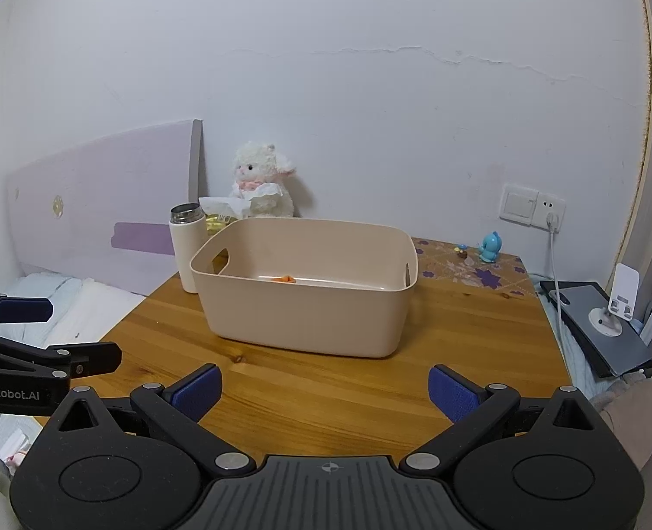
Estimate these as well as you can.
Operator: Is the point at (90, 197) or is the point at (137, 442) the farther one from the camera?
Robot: the point at (90, 197)
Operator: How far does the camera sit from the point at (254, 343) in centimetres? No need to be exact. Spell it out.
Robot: forty-three centimetres
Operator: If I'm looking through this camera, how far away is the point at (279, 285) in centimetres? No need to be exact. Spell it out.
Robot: thirty-seven centimetres
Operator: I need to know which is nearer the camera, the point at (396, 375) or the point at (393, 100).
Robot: the point at (396, 375)
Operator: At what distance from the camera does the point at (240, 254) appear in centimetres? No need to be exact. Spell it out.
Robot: fifty-six centimetres
